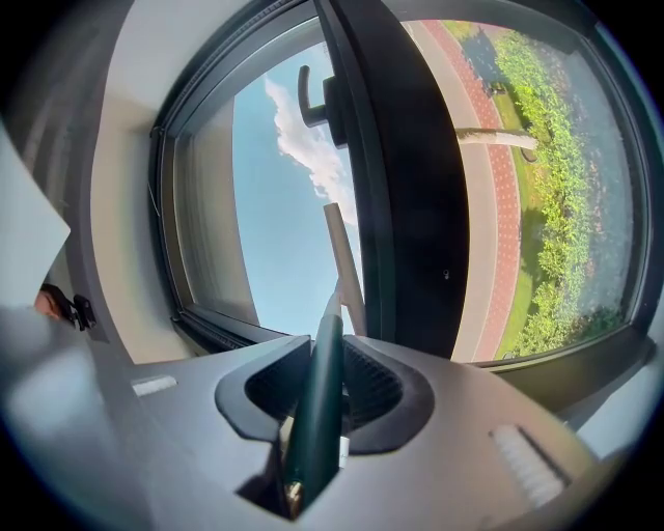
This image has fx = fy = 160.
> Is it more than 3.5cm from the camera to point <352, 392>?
Yes.
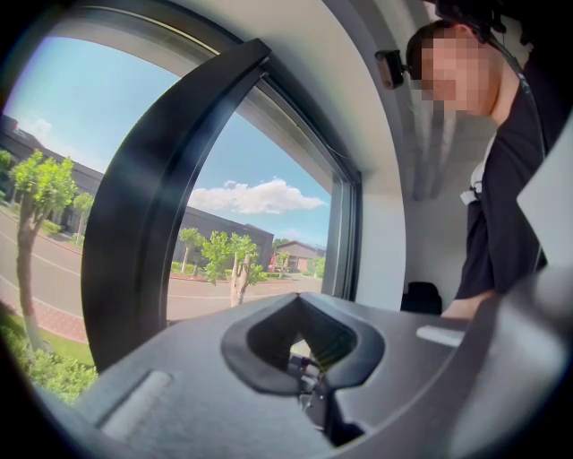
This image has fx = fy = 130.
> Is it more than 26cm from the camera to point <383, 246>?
Yes.
